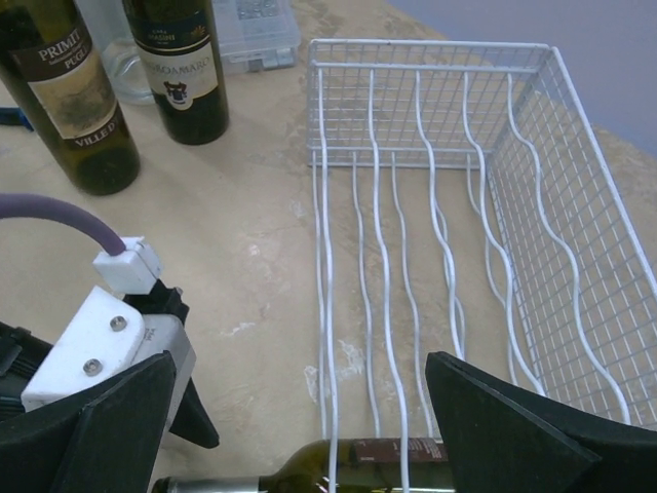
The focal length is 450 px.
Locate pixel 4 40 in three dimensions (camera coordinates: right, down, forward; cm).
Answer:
(-22.1, -14.0, 29.1)

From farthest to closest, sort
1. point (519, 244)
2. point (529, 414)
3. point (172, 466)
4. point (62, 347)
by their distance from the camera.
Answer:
point (519, 244), point (172, 466), point (62, 347), point (529, 414)

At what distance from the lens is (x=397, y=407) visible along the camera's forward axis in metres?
0.362

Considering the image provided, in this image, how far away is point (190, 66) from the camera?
39.8 cm

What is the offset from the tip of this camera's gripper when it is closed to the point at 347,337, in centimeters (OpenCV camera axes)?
(2.6, 4.1, 24.3)

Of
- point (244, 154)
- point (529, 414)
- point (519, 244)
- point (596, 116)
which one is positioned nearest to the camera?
point (529, 414)

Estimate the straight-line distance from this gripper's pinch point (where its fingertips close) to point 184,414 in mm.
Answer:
171

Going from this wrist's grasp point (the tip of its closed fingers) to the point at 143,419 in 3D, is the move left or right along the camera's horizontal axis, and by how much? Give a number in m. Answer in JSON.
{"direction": "left", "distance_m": 0.039}

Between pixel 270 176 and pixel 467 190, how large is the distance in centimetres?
21.1

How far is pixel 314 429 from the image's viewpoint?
0.349 meters

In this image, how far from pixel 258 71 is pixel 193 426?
0.430 metres

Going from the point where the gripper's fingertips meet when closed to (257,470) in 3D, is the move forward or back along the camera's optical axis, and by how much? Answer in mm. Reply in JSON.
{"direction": "forward", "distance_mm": 185}

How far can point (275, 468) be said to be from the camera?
13.09 inches

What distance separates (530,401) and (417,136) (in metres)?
0.454

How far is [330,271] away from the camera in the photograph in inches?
16.14

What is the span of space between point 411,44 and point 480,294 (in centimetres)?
22.7

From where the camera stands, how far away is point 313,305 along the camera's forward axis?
1.319 feet

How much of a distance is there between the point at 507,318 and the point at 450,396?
290 mm

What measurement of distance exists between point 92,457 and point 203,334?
30.4 cm

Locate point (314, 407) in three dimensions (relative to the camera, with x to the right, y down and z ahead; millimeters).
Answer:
(-12, 130, 357)

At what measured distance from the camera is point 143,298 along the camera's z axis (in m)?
0.176

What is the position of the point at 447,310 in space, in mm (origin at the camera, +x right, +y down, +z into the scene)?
(107, 58, 409)

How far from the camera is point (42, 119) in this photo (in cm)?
35.0

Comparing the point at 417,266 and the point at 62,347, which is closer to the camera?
the point at 62,347

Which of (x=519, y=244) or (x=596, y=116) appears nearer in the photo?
(x=519, y=244)

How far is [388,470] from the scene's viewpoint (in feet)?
0.855

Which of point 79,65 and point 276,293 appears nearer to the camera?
point 79,65
